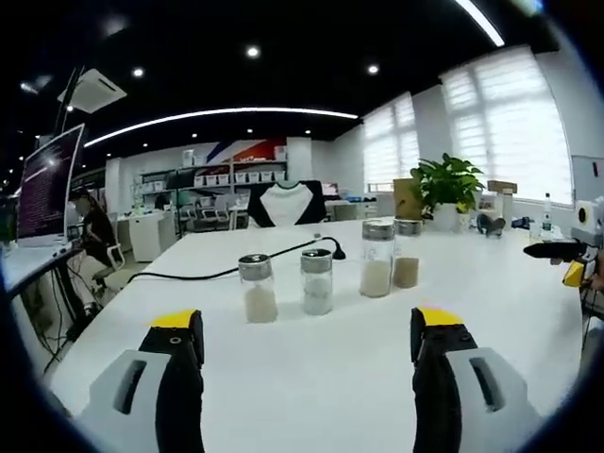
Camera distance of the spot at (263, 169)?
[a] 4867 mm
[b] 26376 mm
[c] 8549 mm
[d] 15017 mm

a

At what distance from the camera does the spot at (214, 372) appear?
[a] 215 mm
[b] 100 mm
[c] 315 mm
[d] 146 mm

d

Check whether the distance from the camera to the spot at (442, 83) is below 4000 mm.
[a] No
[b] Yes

b

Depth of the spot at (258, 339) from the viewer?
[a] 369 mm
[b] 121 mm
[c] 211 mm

c

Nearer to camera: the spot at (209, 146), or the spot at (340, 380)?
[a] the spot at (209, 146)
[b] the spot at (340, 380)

b

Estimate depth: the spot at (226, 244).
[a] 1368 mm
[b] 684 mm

b

